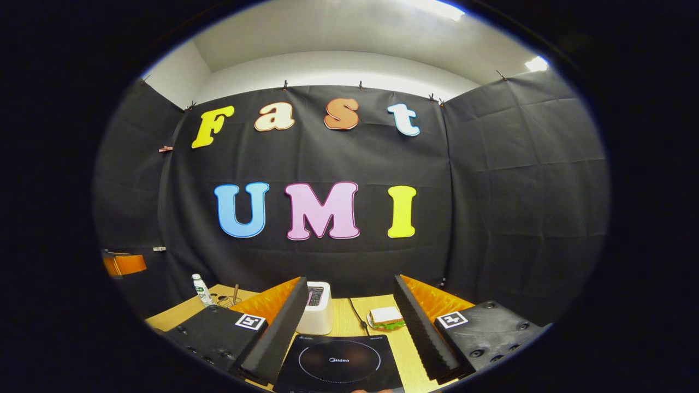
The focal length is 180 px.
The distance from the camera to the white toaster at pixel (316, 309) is 0.414 m.
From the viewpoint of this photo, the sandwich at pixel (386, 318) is 0.462 m away.
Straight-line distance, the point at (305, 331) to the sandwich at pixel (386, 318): 0.274 m.
